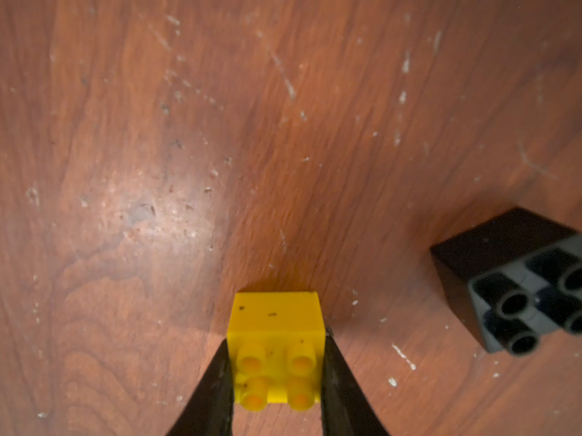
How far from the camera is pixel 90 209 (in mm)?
79

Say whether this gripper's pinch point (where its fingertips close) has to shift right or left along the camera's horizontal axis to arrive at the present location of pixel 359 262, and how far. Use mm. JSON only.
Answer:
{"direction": "right", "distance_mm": 27}

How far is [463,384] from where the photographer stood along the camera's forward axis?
0.117 metres

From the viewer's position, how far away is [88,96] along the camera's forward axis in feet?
0.222

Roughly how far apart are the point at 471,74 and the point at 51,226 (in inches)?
5.48

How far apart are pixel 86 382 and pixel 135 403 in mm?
24

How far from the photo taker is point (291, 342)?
7.5 centimetres

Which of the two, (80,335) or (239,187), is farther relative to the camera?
(80,335)

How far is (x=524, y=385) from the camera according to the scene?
11.8 cm

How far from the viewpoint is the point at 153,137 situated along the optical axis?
2.85 inches

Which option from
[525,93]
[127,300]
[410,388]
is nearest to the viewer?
[525,93]

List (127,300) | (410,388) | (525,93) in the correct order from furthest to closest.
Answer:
(410,388)
(127,300)
(525,93)

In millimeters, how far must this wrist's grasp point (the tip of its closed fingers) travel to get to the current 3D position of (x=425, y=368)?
66

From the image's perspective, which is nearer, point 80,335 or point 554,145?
point 554,145

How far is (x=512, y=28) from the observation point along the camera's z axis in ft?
0.217

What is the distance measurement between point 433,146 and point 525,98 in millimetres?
27

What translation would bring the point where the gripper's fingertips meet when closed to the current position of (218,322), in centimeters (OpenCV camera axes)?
(-2.7, -1.0, 0.3)

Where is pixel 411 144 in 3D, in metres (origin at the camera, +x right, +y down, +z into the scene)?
(0.037, -0.021, 0.076)

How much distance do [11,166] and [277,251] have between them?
88 millimetres

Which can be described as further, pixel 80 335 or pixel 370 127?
pixel 80 335

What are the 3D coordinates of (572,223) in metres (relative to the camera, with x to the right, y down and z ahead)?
(0.098, 0.002, 0.088)

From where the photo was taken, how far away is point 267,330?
0.075 m

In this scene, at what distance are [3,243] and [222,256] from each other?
0.250ft

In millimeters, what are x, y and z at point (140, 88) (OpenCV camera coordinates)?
(-42, -34, 67)

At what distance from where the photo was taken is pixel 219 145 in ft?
0.243

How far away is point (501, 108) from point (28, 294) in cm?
17.3

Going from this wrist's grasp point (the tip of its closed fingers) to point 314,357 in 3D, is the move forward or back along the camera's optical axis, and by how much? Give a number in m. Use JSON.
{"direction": "back", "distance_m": 0.021}
